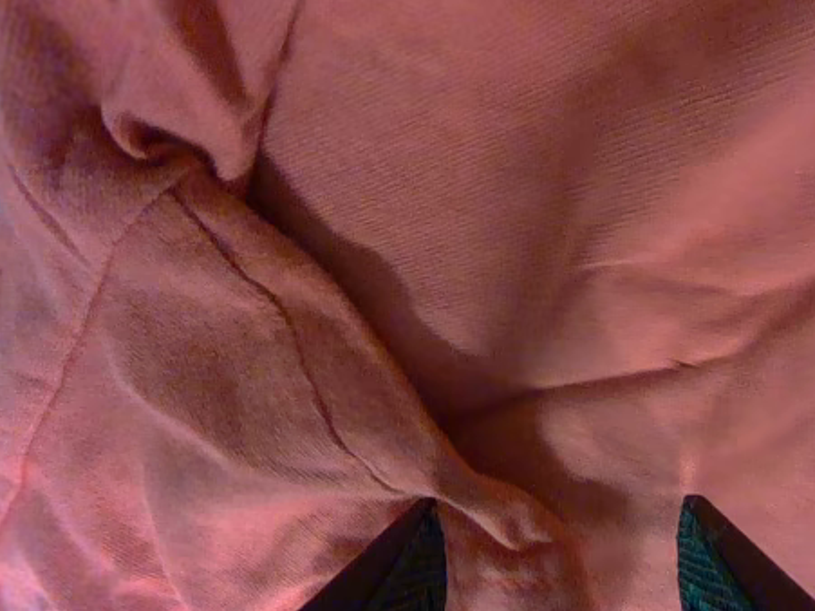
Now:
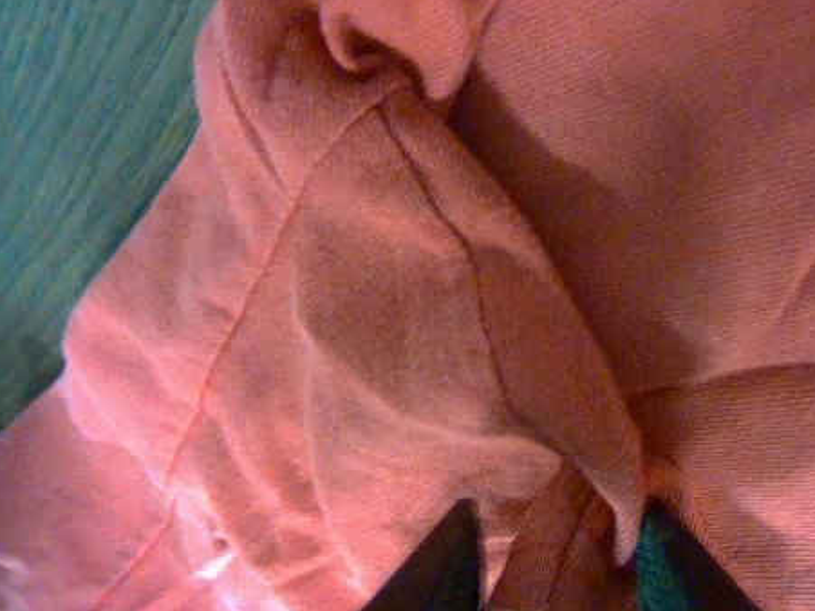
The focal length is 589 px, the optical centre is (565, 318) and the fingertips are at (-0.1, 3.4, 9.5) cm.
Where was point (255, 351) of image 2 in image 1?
[78, 418]
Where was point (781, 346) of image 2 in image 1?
[542, 372]
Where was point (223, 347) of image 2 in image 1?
[42, 418]
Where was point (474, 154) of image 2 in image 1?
[271, 223]
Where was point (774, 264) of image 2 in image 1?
[522, 307]
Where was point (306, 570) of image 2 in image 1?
out of view
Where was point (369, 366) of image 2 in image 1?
[201, 417]
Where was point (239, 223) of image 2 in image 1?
[48, 296]
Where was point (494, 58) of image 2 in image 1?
[277, 144]
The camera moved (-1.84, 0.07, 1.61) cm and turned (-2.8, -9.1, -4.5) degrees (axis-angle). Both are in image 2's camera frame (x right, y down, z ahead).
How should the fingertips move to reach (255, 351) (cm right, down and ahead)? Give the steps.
Match in image 1: (78, 418)
Lens distortion: small, but the point shifts too little to triangulate reliably
Depth ≈ 12.0 cm
Right of the camera = (x − centre x) × depth ÷ focal length = (255 − 565) × 12.0 ÷ 589 = -6.3 cm
Down from the camera = (y − centre y) × depth ÷ focal length = (351 − 318) × 12.0 ÷ 589 = 0.7 cm
Offset = (right, down, depth) − fingertips = (-6.3, 0.7, 12.0) − (-0.1, 3.4, 9.5) = (-6.2, -2.7, 2.5) cm
Between the fingers? no
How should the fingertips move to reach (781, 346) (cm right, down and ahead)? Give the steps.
Match in image 1: (542, 372)
Lens distortion: small
With the camera's turn undone = (542, 372) rotated by (2.8, 9.1, 4.5) degrees = (633, 345)
Disparity in x = 633 − 781 = -148 px
Pixels from centre = 633 − 565 = 68 px
Depth = (focal length × move right − pixels from centre × move ahead) ÷ disparity = (589 × (-1.84) − 68 × 1.61) ÷ (-148) = (-1083.76 − 109.48) ÷ (-148) = -1193.24 ÷ (-148) = 8.1 cm
Right of the camera = (x − centre x) × depth ÷ focal length = (781 − 565) × 8.1 ÷ 589 = 3.0 cm
Down from the camera = (y − centre y) × depth ÷ focal length = (346 − 318) × 8.1 ÷ 589 = 0.4 cm
Offset = (right, down, depth) − fingertips = (3.0, 0.4, 8.1) − (-0.1, 3.4, 9.5) = (3.1, -3.0, -1.4) cm
Between the fingers? no
